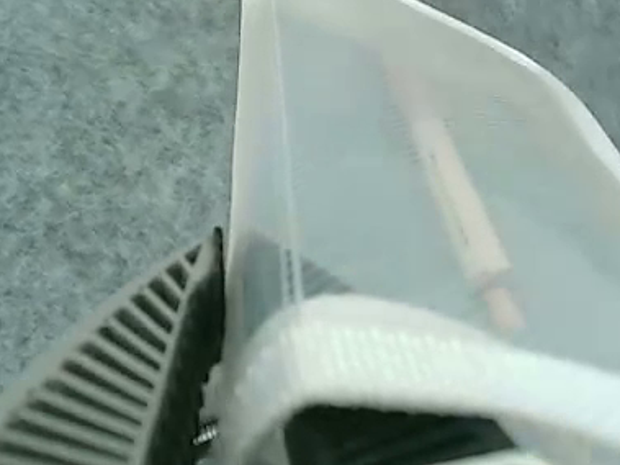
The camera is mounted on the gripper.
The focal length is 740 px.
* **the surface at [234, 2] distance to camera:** 25 centimeters
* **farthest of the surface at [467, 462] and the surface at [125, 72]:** the surface at [125, 72]
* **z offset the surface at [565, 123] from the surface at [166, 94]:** 5 centimeters
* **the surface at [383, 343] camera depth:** 10 centimeters
